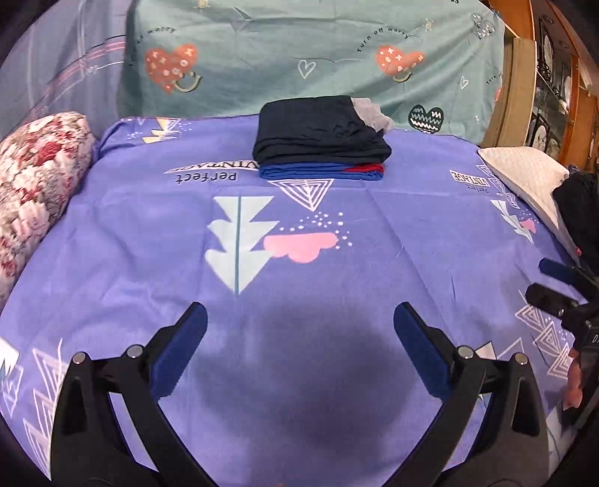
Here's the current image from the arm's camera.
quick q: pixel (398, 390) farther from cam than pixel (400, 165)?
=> No.
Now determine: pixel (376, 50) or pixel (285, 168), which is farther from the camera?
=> pixel (376, 50)
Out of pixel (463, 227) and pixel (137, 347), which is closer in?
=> pixel (137, 347)
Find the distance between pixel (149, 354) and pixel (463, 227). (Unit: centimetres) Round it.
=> 44
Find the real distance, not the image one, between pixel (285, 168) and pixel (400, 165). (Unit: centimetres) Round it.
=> 25
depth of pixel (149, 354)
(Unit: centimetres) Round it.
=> 6
